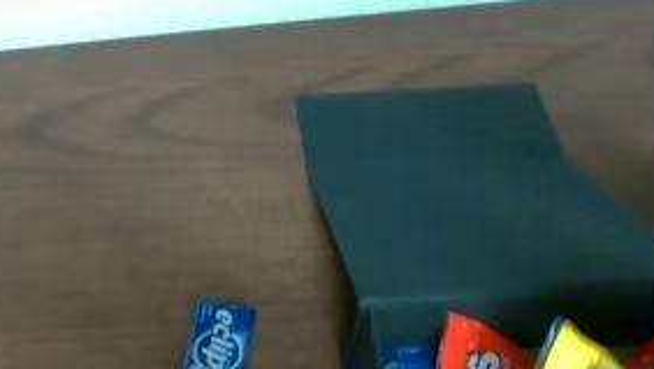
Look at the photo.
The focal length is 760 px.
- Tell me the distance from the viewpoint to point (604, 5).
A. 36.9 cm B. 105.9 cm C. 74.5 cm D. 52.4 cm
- C. 74.5 cm
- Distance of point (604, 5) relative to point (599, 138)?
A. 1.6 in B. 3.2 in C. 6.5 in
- C. 6.5 in
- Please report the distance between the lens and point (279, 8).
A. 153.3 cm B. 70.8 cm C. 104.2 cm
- B. 70.8 cm
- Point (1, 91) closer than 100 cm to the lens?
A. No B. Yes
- B. Yes
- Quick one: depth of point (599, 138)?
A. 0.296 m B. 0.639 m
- B. 0.639 m
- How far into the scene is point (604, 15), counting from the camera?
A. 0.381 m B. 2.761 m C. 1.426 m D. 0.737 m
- D. 0.737 m
